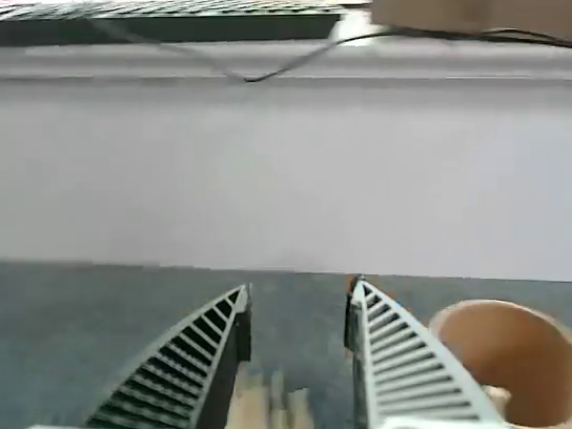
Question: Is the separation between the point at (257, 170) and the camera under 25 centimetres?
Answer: nope

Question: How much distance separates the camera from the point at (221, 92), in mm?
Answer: 484 millimetres

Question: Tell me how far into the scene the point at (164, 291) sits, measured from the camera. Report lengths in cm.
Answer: 52.6 centimetres

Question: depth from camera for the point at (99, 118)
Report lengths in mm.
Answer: 500 millimetres

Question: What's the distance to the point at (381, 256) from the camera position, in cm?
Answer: 59.6 centimetres

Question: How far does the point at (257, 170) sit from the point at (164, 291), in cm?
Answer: 16.9 centimetres

